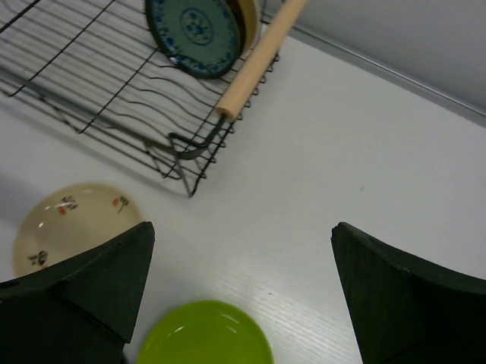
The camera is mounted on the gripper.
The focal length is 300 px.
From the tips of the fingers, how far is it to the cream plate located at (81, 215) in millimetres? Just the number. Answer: 313
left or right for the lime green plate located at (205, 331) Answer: left
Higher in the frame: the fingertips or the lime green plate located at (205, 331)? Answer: the fingertips
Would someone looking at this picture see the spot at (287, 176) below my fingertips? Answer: no
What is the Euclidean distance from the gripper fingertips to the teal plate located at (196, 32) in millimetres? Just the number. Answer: 383
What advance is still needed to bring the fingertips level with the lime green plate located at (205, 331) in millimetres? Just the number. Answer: 16
